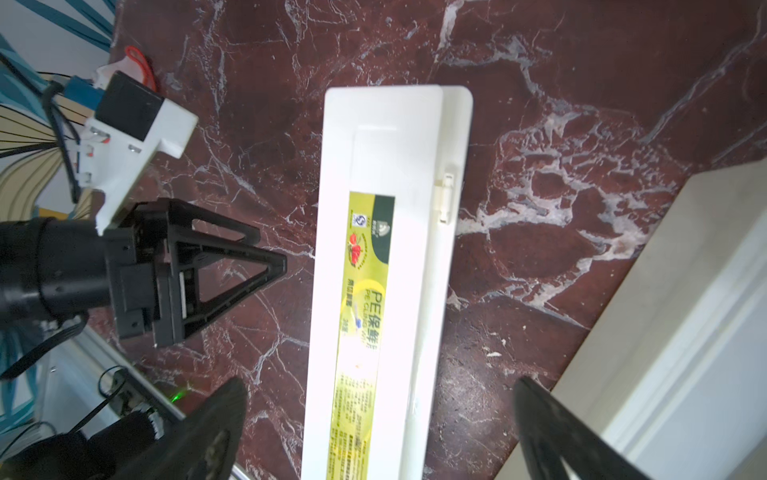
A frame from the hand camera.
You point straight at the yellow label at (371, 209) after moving 0.5 cm left and 2.4 cm up.
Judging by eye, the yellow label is 17.6 cm from the camera.
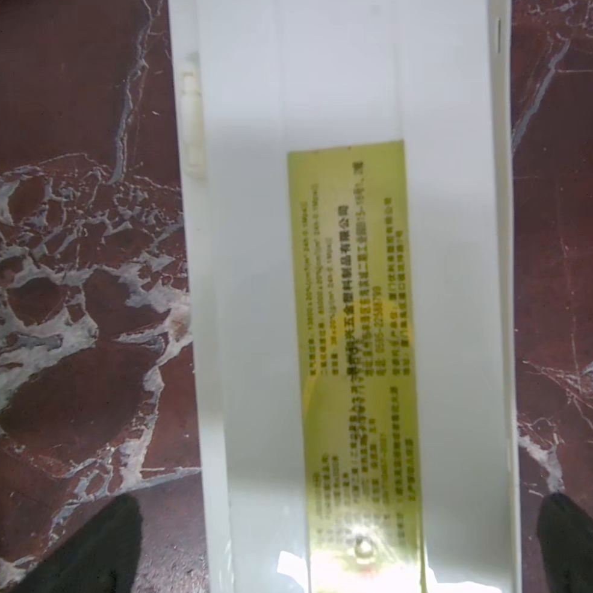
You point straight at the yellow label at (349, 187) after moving 0.2 cm right and 6.1 cm up.
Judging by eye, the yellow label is 10.8 cm from the camera.
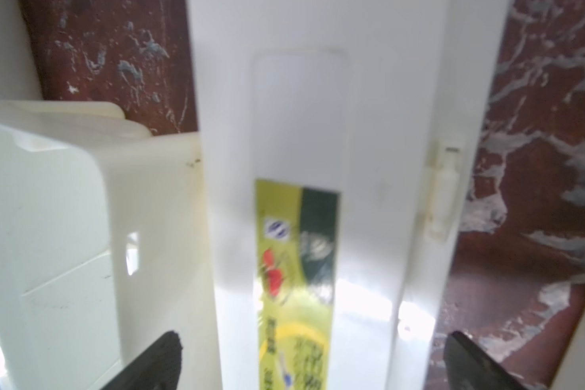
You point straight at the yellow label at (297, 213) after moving 0.5 cm left and 4.2 cm up.
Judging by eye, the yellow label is 9.0 cm from the camera.
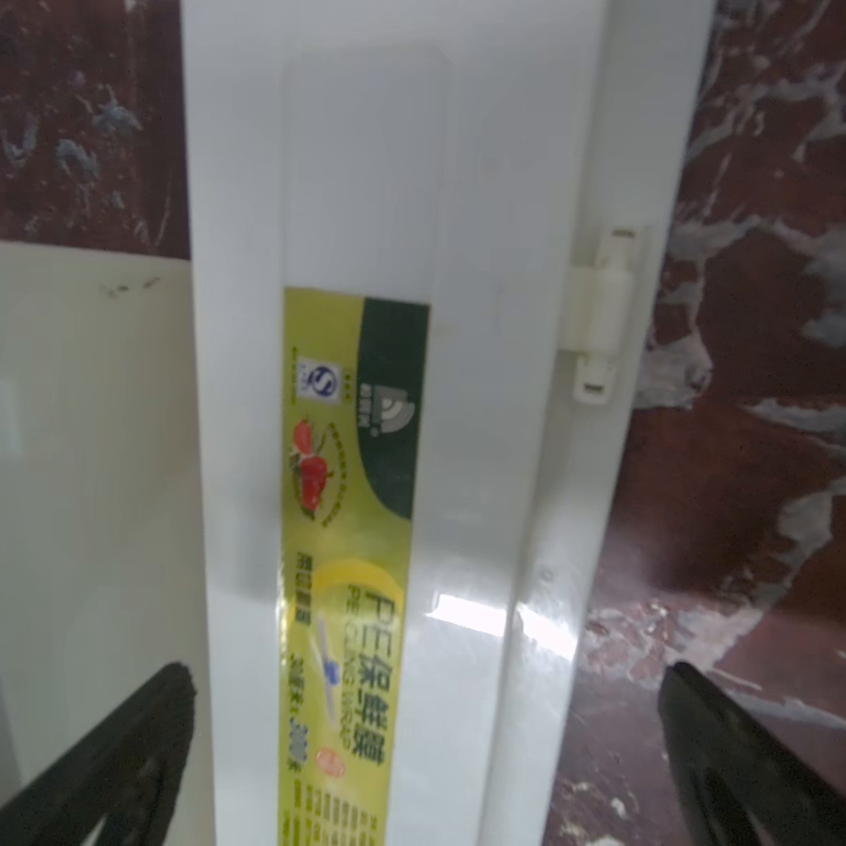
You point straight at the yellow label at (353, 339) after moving 1.4 cm left and 6.0 cm up.
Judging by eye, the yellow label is 8.9 cm from the camera.
